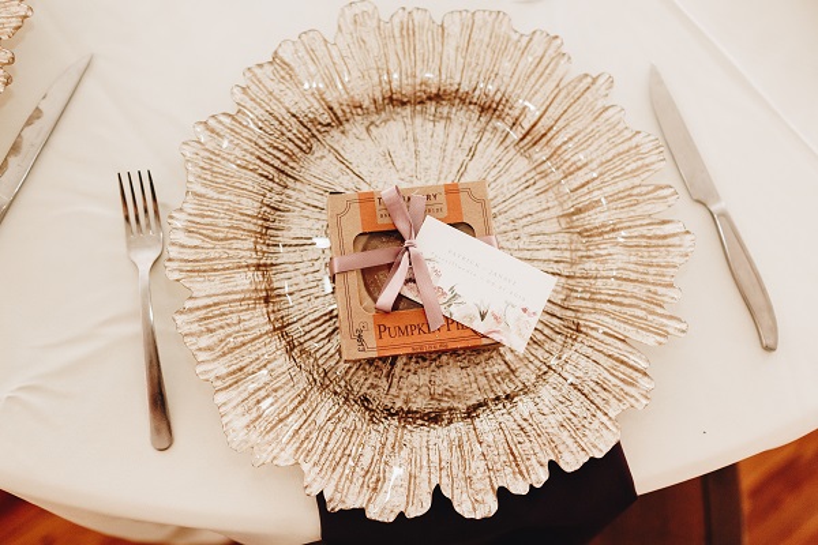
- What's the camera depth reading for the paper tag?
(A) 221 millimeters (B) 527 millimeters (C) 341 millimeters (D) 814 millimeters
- (B)
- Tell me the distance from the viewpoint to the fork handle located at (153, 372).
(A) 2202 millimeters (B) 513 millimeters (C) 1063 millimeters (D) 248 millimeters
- (B)
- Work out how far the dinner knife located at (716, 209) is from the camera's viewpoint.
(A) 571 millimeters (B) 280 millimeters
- (A)
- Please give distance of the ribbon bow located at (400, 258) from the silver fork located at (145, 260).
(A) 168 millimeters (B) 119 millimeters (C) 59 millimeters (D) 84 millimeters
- (A)
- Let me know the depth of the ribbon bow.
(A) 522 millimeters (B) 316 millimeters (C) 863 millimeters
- (A)
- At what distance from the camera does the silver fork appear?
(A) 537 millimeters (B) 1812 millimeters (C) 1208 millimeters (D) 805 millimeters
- (A)
